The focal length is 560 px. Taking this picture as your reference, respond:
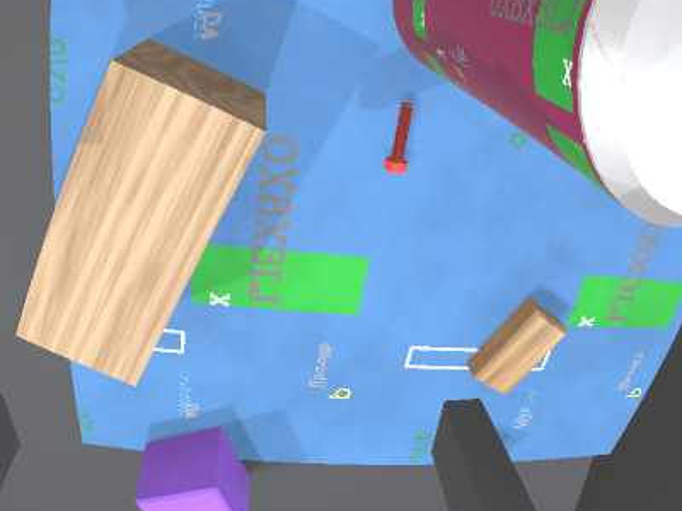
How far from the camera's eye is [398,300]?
0.806ft

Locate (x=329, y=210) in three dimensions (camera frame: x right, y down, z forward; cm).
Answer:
(-0.4, -1.8, 22.1)

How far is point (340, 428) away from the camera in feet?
0.918

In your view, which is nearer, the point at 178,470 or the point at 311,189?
the point at 311,189

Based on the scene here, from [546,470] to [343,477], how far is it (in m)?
0.131

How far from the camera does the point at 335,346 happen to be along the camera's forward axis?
0.832ft

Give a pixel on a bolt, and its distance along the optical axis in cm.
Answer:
(399, 140), 20.5 cm

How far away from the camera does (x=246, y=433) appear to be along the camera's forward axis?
0.275 meters

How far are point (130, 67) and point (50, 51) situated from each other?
2.58 inches

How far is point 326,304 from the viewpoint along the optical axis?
242 mm

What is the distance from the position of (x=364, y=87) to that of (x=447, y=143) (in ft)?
0.131

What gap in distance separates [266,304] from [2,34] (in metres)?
0.153

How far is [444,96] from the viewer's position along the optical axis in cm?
20.4

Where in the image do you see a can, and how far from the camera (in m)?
(621, 55), 0.068 m

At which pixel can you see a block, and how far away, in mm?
(138, 206), 156 mm

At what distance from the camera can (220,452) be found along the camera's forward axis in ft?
0.842

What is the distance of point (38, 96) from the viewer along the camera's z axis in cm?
18.3

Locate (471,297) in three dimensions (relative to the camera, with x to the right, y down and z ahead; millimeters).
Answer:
(59, 19, 250)
